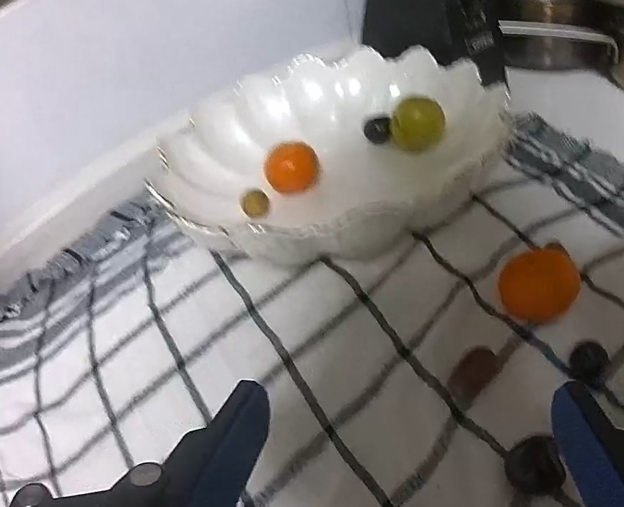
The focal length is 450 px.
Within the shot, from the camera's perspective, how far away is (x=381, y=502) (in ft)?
0.599

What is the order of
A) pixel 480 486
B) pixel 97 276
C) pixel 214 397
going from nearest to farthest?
pixel 480 486 → pixel 214 397 → pixel 97 276

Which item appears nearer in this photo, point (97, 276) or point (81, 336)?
point (81, 336)

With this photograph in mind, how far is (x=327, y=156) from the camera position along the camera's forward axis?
397 millimetres

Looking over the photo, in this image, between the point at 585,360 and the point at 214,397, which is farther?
the point at 214,397

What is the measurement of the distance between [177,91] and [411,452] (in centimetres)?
41.1

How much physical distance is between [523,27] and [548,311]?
37.0 cm

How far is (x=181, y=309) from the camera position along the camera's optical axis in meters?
0.312

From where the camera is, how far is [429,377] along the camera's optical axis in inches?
8.80

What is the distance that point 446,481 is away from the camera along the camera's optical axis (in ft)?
0.595

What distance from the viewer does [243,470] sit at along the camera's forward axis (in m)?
0.094

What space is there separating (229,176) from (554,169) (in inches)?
11.17

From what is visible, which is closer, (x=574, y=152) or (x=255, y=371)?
(x=255, y=371)

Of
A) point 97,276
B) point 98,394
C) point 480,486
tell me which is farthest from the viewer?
point 97,276

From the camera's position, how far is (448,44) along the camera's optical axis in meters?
0.378

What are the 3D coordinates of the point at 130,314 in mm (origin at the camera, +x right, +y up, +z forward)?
(-142, -45, 322)

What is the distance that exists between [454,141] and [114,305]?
310mm

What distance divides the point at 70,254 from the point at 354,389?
31.9 cm

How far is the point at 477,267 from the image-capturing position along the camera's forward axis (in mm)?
269

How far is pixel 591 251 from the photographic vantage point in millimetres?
254

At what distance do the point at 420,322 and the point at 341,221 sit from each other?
0.077m

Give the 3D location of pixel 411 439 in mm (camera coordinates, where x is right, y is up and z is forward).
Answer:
(46, -92, 202)

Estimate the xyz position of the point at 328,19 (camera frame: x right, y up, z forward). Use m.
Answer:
(0.008, 0.286, 0.494)
